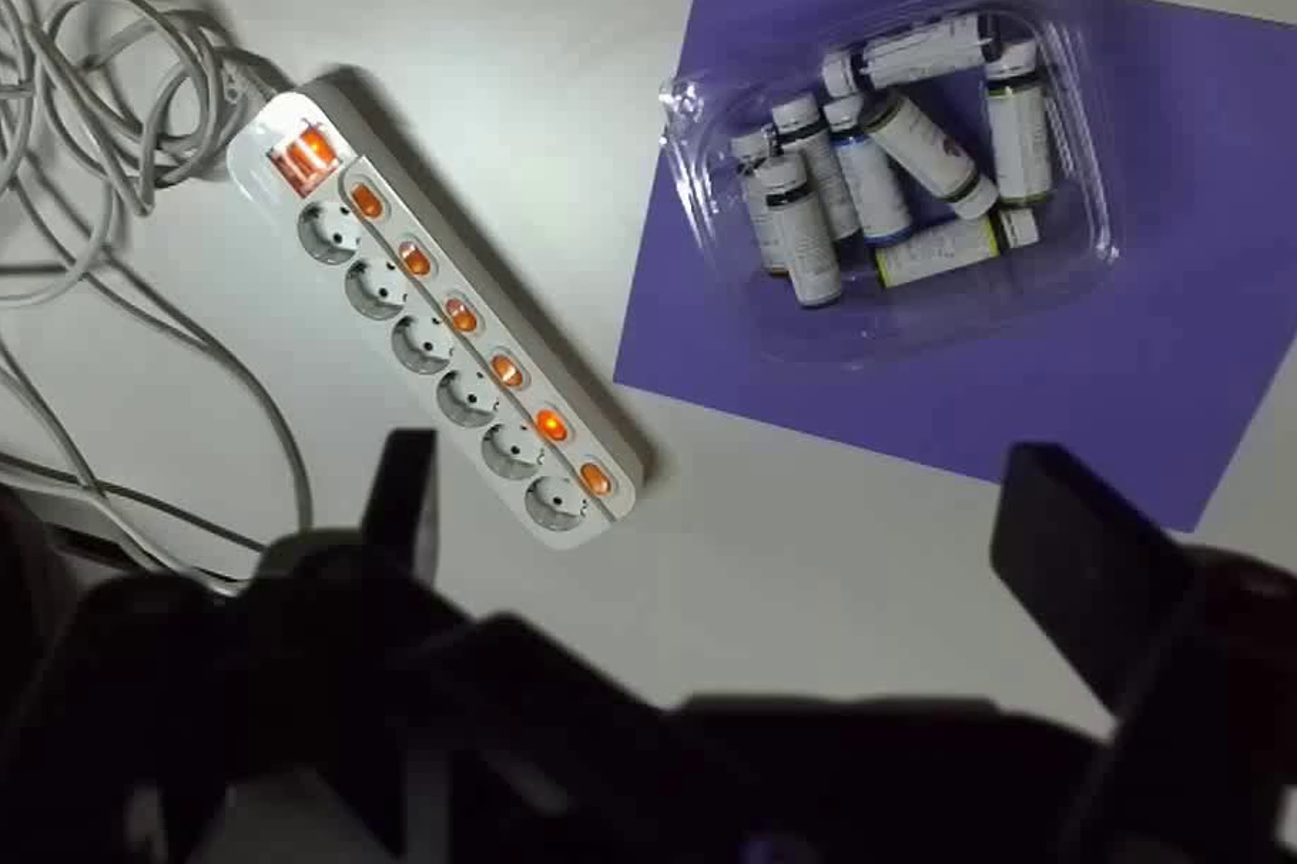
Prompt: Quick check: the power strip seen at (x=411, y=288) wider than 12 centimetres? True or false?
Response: False

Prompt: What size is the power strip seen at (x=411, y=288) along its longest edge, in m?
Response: About 0.314 metres

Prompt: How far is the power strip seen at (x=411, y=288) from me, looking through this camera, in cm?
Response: About 60.3 centimetres

